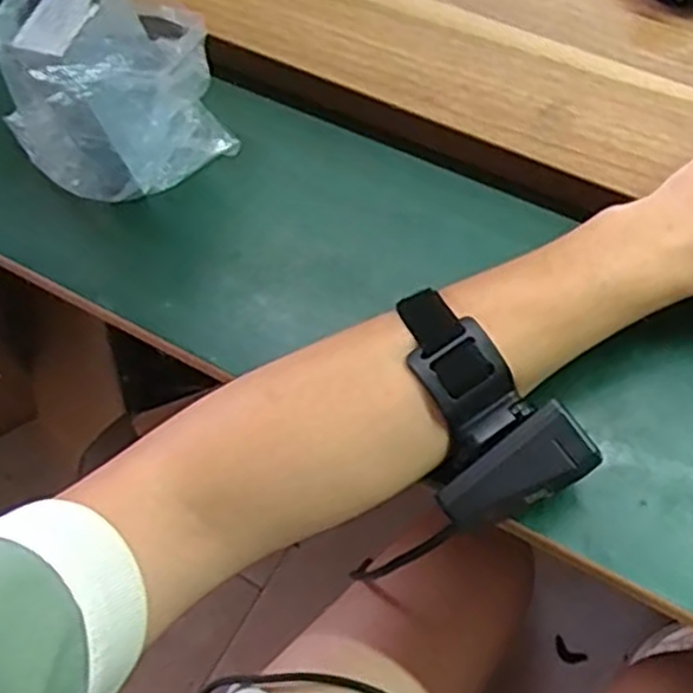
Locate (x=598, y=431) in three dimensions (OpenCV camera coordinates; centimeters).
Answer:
(12.4, 4.2, 36.8)

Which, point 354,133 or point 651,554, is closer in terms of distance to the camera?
point 651,554

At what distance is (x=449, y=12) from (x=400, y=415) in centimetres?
28.6

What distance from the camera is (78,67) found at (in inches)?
14.61

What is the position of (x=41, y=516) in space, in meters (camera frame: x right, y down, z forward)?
(-0.114, 0.064, 0.310)

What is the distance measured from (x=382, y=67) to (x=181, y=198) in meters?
0.143

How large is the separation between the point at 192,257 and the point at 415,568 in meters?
0.244

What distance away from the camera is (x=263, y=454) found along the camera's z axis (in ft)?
1.073

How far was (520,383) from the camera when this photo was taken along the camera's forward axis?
0.348m

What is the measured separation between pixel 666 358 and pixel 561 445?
10.2 centimetres

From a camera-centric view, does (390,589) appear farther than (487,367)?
Yes

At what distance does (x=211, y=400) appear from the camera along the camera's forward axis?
14.07 inches

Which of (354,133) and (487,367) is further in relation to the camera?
(354,133)

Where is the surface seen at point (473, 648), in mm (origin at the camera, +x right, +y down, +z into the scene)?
(86, 202, 514)

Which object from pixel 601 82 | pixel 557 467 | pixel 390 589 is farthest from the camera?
pixel 390 589

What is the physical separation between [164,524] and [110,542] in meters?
0.029

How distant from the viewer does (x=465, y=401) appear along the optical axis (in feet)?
1.086

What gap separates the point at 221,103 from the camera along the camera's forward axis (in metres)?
0.468

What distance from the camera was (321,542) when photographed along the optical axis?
107.7 centimetres

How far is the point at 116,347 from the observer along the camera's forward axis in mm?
1115

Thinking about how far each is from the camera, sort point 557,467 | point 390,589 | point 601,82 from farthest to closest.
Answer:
1. point 390,589
2. point 601,82
3. point 557,467

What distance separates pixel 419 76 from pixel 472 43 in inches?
1.69

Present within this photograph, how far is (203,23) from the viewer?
46.4cm
